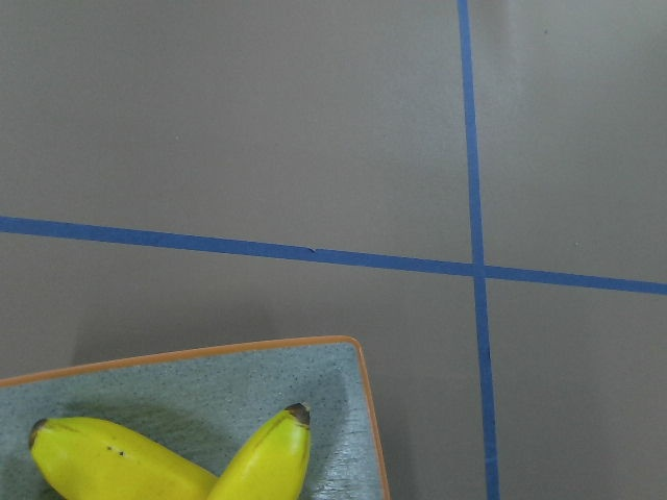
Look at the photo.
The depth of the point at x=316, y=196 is 14.1 in.
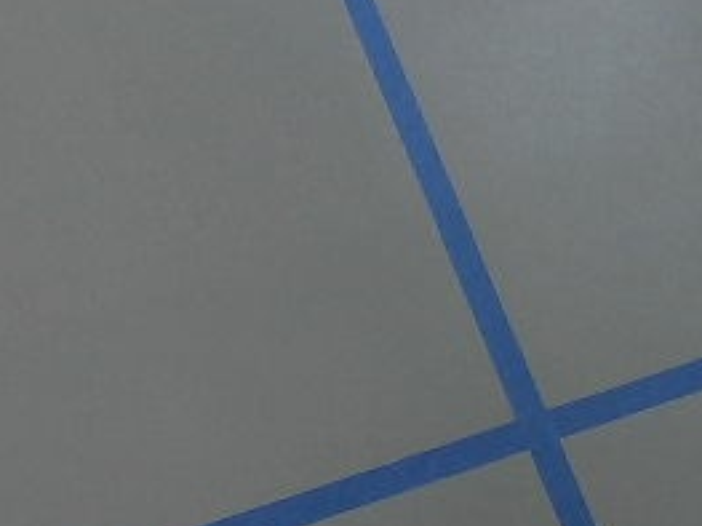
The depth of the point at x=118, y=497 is 14.5 in.
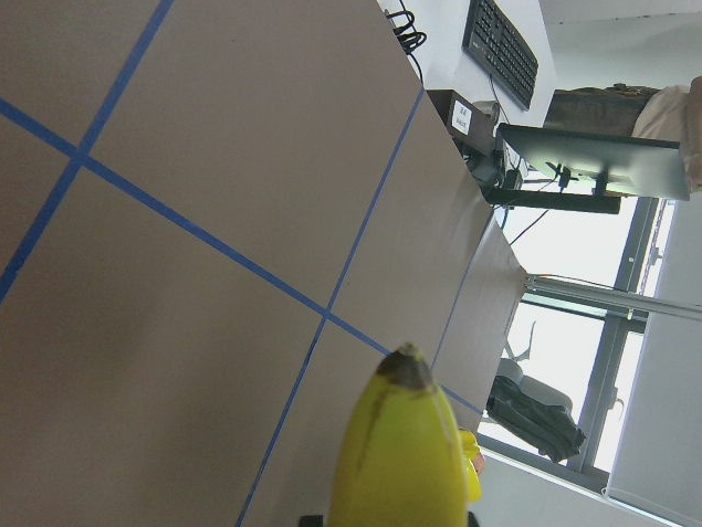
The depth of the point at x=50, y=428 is 17.3 in.
